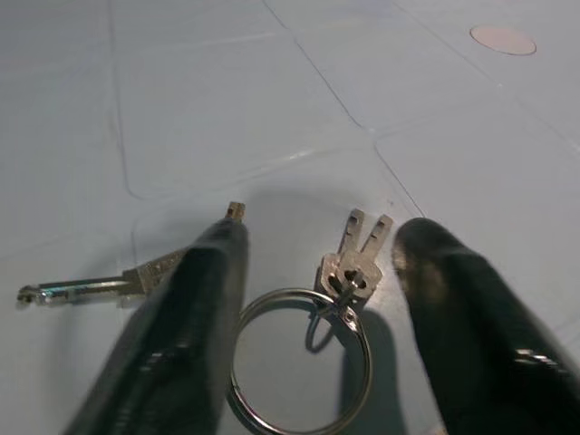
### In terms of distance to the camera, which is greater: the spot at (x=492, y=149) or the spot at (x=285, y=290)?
the spot at (x=492, y=149)

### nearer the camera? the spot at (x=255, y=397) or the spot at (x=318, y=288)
the spot at (x=255, y=397)

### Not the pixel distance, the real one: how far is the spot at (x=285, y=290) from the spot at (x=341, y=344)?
22 mm

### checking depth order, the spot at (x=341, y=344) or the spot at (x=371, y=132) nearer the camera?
the spot at (x=341, y=344)

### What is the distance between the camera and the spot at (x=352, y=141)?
165 mm

